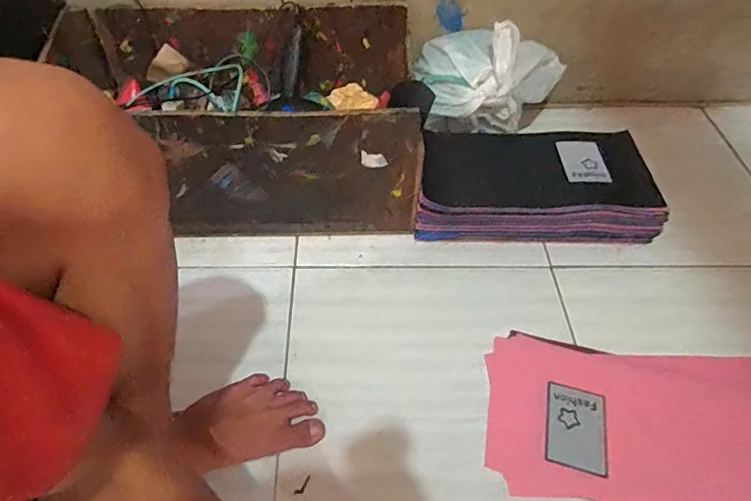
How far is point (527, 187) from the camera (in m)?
0.754
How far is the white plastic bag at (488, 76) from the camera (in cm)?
82.5
